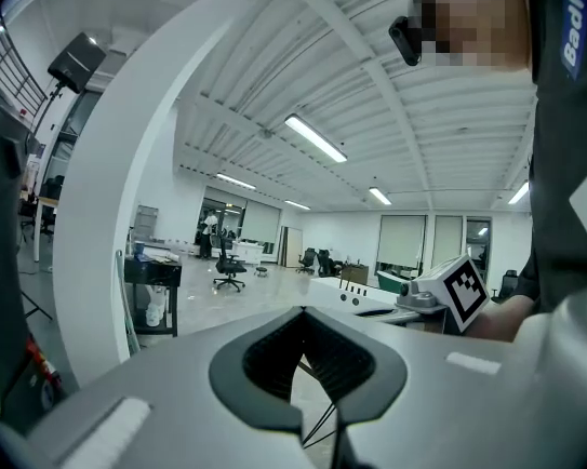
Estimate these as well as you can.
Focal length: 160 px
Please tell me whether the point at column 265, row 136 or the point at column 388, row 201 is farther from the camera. the point at column 388, row 201
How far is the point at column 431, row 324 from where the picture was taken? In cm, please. about 13 cm
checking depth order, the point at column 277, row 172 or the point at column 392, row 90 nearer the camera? the point at column 392, row 90
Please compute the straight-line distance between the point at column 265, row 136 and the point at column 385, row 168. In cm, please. about 239 cm
